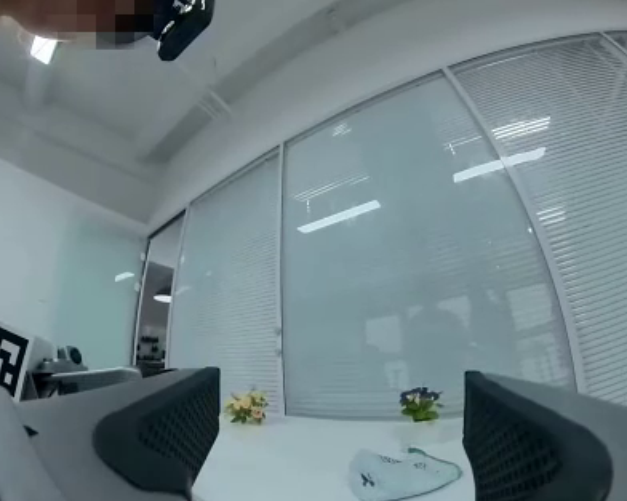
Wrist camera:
What's the camera depth reading for the pouch located at [407, 472] (centimetres)? Leave out the unit. Answer: 30.0
Can you tell how far the surface at [197, 84] is from the camera (centimetres)? Leave out the unit. Answer: 184.4
The surface at [282, 274] nearer to the lens than the surface at [501, 189]? Answer: No.
